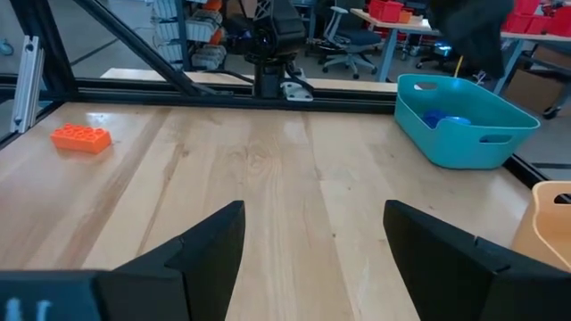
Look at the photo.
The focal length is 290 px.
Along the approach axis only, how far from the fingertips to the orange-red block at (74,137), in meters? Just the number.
0.265

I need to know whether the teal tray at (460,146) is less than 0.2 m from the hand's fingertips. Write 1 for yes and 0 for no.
0

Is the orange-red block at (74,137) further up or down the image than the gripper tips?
up

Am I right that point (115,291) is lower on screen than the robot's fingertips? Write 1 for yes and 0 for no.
1

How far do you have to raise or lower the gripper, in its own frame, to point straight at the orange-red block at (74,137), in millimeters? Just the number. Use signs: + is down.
47

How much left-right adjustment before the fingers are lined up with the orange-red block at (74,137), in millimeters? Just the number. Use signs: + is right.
-290

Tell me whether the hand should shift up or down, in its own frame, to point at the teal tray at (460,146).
down

